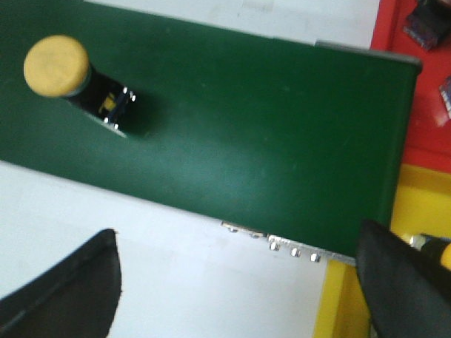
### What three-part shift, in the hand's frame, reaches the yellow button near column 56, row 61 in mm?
103 mm left, then 47 mm up, then 112 mm forward

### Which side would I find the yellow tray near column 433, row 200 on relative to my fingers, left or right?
right

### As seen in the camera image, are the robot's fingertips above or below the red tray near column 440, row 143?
below

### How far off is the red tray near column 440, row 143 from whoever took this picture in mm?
around 318 mm

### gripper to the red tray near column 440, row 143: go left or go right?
right

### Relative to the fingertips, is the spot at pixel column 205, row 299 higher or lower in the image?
lower

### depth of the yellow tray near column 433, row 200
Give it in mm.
around 309 mm

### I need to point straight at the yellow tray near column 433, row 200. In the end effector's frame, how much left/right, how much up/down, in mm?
163 mm right, then 75 mm down

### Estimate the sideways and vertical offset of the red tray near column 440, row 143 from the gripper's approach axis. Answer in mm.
173 mm right, then 32 mm down

